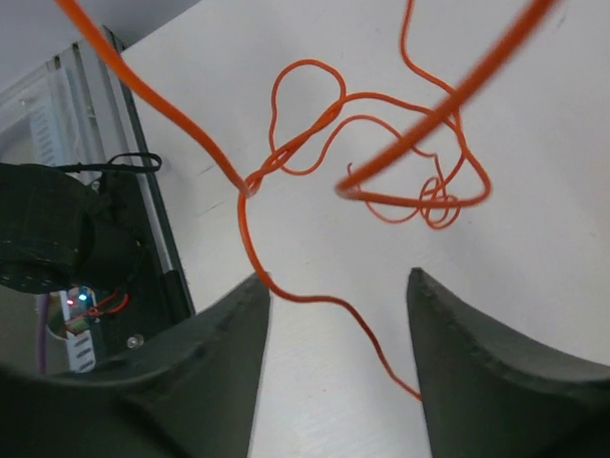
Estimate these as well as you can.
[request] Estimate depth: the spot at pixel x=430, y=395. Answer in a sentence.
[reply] Looking through the camera, the spot at pixel x=430, y=395 is about 11.3 centimetres away.
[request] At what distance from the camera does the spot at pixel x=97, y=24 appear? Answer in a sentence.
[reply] The photo places the spot at pixel x=97, y=24 at a depth of 55.1 centimetres.
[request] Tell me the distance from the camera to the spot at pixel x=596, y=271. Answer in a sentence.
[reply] The z-distance from the camera to the spot at pixel x=596, y=271 is 27.8 centimetres.
